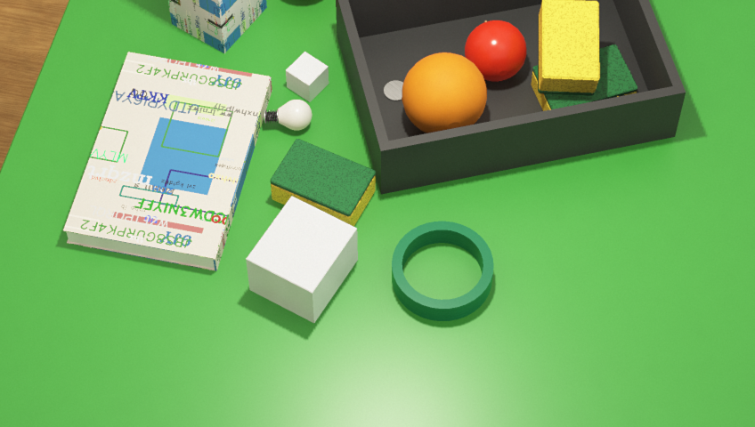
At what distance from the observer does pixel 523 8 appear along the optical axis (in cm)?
186.1

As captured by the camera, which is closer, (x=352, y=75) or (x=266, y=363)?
(x=266, y=363)

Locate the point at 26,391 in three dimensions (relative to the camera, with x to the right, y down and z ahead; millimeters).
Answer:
(-320, 162, 1628)

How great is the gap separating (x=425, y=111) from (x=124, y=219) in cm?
30.5

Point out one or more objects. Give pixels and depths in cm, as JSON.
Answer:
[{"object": "sponge", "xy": [323, 181], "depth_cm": 170.8}, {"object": "book", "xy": [169, 161], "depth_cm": 173.5}]

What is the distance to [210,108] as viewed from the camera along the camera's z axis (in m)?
1.768

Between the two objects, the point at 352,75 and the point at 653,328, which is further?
the point at 352,75

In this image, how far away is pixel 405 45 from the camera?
183.5 cm

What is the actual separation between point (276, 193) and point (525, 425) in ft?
1.090

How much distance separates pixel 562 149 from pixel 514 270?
0.138 m

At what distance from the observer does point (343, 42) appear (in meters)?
1.803

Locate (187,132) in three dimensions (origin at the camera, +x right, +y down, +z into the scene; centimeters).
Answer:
(-18.6, -7.9, 175.3)

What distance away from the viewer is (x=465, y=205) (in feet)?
5.693

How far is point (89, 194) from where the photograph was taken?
1715mm

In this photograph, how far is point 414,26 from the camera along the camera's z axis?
184.6 centimetres

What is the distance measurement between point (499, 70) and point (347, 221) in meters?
0.223

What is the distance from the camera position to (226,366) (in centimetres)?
164.1
